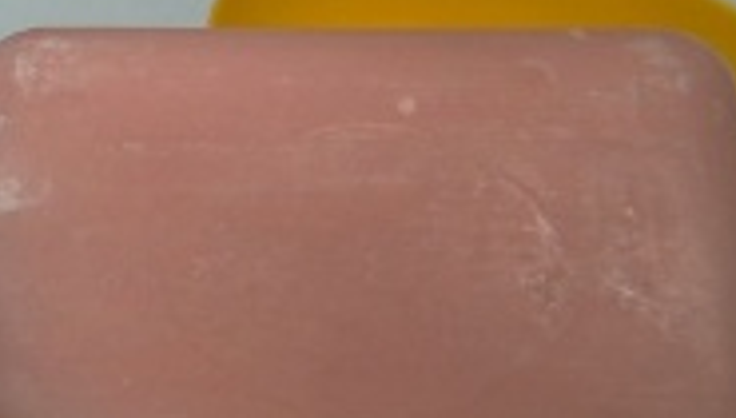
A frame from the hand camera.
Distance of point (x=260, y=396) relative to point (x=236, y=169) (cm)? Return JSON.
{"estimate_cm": 2.0}
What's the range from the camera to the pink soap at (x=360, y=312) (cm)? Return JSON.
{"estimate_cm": 7.4}
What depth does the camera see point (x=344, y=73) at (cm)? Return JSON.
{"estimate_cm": 8.0}
